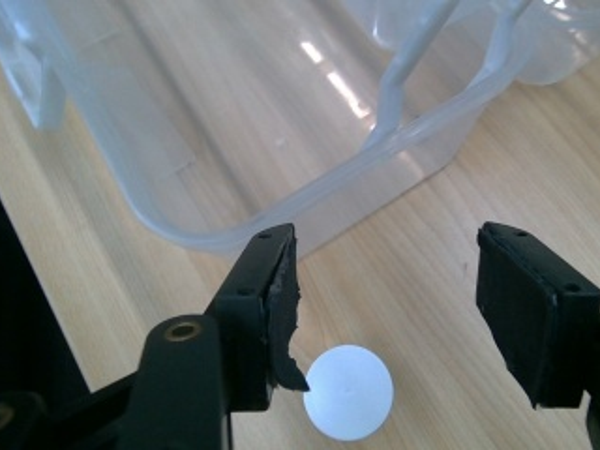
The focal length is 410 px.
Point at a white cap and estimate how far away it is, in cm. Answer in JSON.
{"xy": [349, 392], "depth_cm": 17.6}
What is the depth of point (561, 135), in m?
0.278
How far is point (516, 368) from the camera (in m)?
0.082
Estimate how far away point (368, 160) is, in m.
0.160
